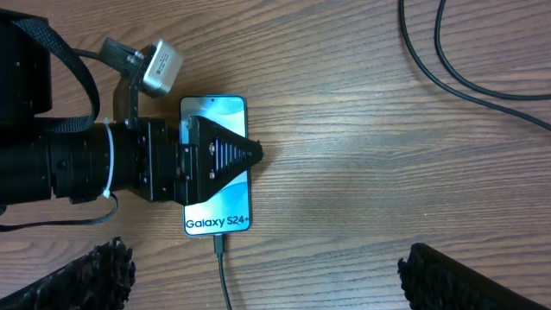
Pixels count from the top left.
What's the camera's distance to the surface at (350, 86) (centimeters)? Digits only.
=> 31.0
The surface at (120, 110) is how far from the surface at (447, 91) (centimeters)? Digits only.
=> 31.5
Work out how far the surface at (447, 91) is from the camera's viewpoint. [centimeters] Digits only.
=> 29.0
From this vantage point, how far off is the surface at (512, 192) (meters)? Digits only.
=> 0.276
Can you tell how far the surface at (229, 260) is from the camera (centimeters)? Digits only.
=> 33.6
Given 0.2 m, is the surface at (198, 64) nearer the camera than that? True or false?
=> False
